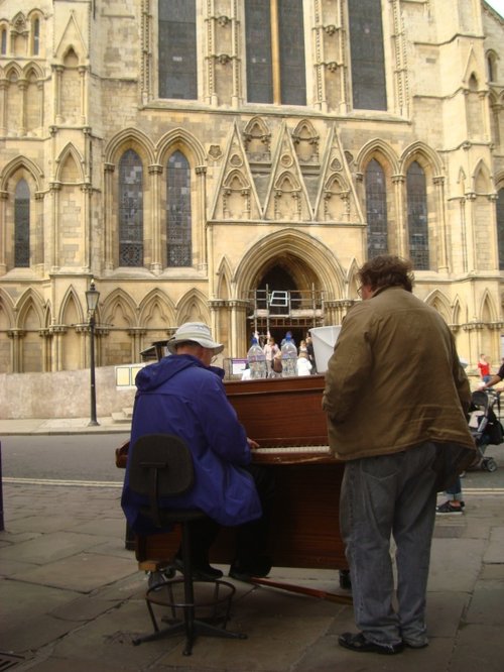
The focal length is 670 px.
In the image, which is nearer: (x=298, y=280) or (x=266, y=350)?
(x=266, y=350)

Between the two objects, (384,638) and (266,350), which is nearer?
(384,638)

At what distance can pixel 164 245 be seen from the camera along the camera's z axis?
79.9 ft

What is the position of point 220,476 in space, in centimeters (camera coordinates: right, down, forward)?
(-16, 71, 341)

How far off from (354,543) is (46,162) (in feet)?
74.9

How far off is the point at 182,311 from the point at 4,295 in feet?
20.1

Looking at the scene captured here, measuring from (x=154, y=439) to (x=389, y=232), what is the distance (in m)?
23.6

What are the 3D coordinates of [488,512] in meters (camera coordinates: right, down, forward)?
(2.25, 1.67, 6.39)

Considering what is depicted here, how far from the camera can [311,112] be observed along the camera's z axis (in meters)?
25.2

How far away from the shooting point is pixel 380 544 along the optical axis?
321cm

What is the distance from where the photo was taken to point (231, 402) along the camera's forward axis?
13.7 ft

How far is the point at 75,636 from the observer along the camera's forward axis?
3465mm

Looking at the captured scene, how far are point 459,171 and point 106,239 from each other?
13.4 m

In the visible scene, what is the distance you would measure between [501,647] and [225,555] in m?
1.87

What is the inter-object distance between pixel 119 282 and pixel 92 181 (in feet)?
11.8

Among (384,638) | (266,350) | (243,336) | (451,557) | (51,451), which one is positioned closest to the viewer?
(384,638)

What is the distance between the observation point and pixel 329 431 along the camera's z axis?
334cm

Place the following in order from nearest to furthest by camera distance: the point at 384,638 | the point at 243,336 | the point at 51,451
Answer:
the point at 384,638 < the point at 51,451 < the point at 243,336

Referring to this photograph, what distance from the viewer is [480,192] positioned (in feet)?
82.6

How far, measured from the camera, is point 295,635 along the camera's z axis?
3432 mm

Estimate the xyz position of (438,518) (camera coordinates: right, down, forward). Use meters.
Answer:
(1.72, 1.67, 6.18)

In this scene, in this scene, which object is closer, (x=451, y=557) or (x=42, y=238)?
(x=451, y=557)

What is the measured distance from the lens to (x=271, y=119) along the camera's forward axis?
2505 centimetres
